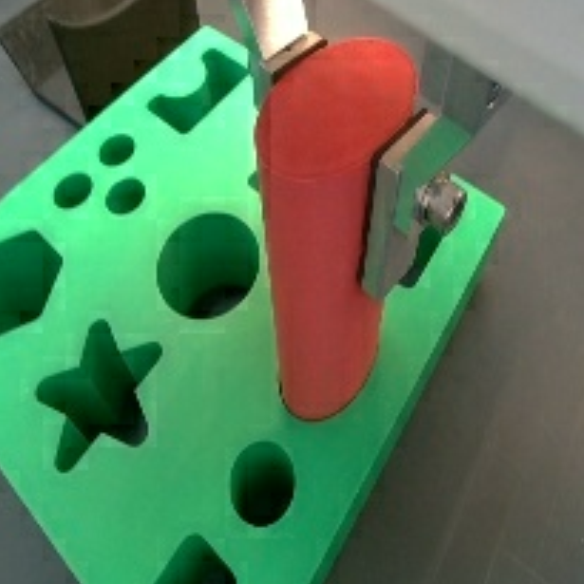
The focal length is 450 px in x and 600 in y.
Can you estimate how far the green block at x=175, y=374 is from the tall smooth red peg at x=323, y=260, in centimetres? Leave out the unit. 10.1
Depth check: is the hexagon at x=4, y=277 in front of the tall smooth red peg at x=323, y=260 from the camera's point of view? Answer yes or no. No
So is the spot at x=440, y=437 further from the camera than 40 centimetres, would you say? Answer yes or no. No
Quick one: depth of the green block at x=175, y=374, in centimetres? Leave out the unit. 20.1
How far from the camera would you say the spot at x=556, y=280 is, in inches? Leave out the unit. 10.8
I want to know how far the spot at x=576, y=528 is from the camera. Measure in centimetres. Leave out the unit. 20.8
